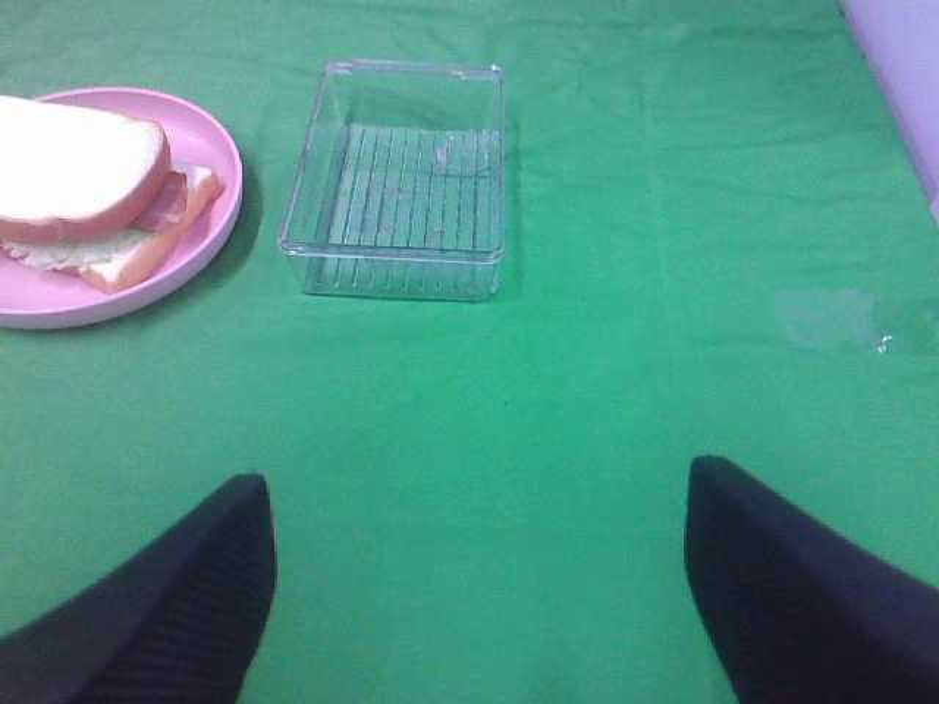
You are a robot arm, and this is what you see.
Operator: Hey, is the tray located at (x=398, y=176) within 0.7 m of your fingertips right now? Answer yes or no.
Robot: Yes
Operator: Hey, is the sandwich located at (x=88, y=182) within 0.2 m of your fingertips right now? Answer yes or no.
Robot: No
